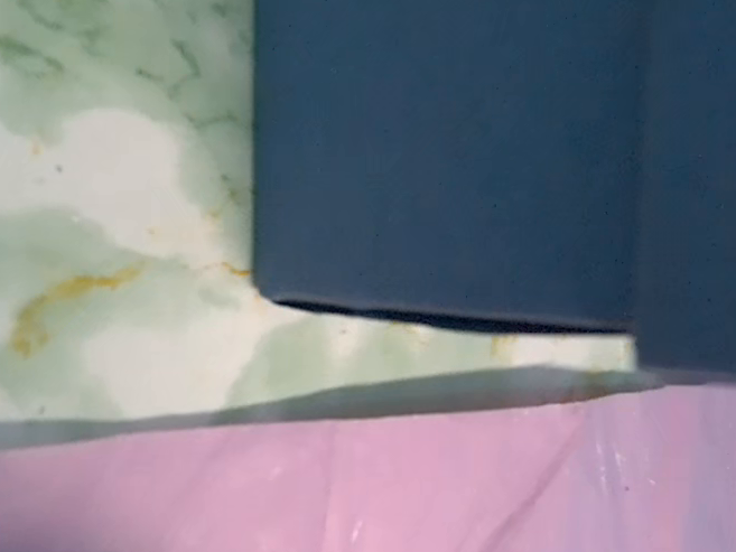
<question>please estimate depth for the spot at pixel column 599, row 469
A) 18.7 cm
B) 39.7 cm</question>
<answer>A) 18.7 cm</answer>
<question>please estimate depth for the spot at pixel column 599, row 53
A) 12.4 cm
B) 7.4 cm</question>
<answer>B) 7.4 cm</answer>
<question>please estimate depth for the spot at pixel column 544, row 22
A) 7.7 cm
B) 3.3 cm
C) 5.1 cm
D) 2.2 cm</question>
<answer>A) 7.7 cm</answer>
